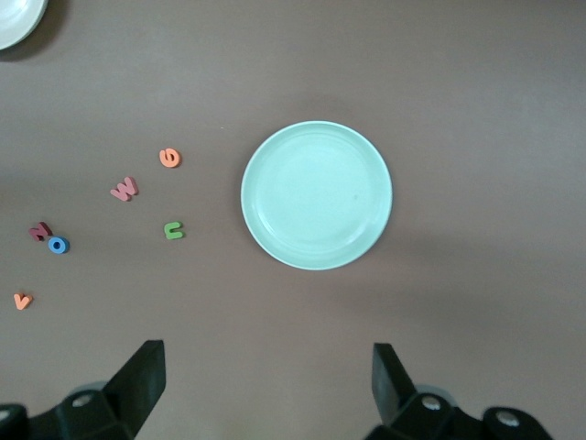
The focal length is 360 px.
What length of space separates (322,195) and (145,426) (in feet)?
1.61

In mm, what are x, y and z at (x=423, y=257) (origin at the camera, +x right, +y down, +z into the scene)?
(184, 51, 509)

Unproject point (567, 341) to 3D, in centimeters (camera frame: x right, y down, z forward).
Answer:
(41.0, 18.1, 52.9)

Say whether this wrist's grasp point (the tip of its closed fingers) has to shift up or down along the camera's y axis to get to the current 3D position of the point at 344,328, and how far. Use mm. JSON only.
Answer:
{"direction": "down", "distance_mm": 103}

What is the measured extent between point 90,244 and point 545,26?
2.233 feet

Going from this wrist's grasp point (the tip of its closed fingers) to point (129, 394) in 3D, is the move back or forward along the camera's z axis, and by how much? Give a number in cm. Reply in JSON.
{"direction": "back", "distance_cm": 4.7}

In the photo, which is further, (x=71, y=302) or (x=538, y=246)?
(x=71, y=302)

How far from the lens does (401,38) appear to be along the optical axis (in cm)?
44.7

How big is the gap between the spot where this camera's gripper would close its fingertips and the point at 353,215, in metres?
0.35

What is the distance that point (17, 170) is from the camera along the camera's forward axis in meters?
0.50

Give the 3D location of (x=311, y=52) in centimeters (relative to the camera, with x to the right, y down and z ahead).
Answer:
(2.1, -21.7, 45.4)

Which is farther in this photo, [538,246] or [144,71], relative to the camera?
[538,246]

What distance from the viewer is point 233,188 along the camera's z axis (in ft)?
1.63

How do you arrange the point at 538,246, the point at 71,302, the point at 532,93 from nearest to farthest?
the point at 532,93, the point at 538,246, the point at 71,302

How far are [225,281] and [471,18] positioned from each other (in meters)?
0.48

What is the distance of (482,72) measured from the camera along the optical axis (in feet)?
1.49

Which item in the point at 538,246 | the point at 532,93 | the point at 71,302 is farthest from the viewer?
the point at 71,302

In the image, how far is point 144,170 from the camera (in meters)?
0.49

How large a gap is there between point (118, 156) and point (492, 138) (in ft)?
1.68

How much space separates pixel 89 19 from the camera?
454 mm

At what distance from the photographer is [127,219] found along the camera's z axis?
51.1 centimetres

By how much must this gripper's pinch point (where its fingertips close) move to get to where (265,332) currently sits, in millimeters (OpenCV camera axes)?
(-36, 110, 380)

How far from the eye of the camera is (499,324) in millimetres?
528

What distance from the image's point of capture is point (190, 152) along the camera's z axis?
1.599 ft

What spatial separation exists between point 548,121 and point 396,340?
14.57 inches

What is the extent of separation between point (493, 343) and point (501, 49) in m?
0.41
